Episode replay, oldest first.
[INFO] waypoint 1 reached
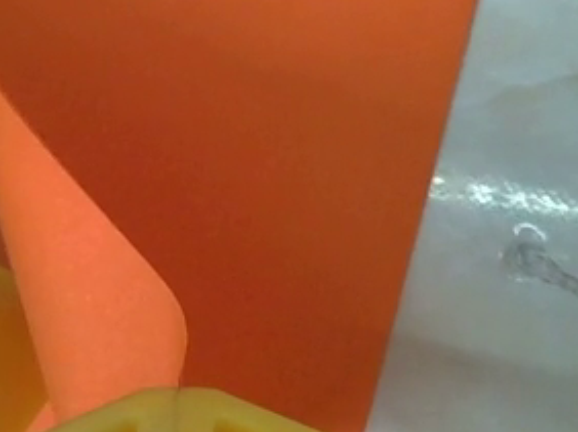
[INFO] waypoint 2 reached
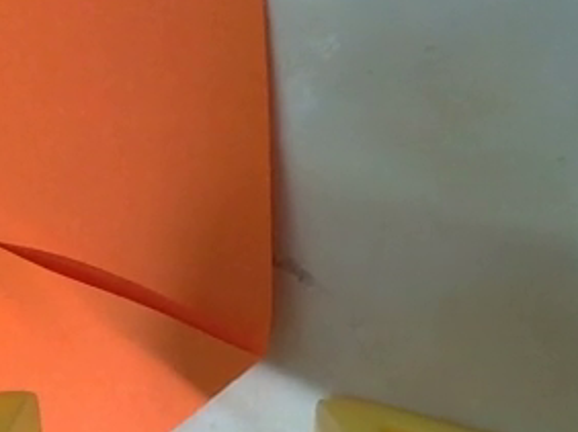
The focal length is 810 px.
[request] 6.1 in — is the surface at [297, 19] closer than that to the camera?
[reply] yes
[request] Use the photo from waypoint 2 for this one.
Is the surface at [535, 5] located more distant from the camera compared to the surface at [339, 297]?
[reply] no
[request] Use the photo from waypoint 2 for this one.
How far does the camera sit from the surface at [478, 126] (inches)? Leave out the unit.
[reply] 2.8
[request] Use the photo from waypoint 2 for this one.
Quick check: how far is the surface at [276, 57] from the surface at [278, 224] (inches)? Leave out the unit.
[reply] 0.7
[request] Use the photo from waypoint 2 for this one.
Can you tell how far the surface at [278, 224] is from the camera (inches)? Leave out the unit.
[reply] 3.5
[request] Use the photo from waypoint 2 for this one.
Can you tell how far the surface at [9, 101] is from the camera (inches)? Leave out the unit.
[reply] 4.1
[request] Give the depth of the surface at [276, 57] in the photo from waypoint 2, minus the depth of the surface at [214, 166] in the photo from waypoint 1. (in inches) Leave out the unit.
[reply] -3.0
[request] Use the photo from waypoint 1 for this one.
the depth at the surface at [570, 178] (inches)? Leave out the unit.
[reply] 5.2
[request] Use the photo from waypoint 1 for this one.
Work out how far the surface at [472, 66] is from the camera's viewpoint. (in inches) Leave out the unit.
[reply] 5.4
